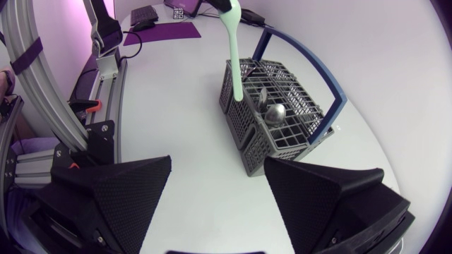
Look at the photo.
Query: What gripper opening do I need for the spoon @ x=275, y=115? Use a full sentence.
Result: From the image, the width of the spoon @ x=275, y=115 is estimated at 2.5 centimetres.
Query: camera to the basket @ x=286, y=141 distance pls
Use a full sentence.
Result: The camera sees the basket @ x=286, y=141 at a depth of 21.3 centimetres.
